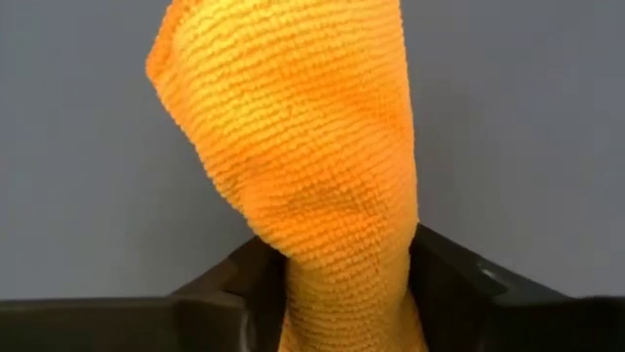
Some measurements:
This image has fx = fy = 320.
The camera sees the towel near column 304, row 157 at a depth of 7 centimeters.
Out of the point at column 481, row 179 and the point at column 282, row 172, the one further from the camera is the point at column 481, row 179.
Checking the point at column 99, row 256 against the point at column 339, row 48, the farther from the camera turns out to be the point at column 99, row 256.
From the lens, the point at column 212, row 235 is about 11 centimeters away.
Looking through the camera, the point at column 184, row 266 is about 11 centimeters away.
The range from the camera to the point at column 122, row 27 is 10 centimeters.
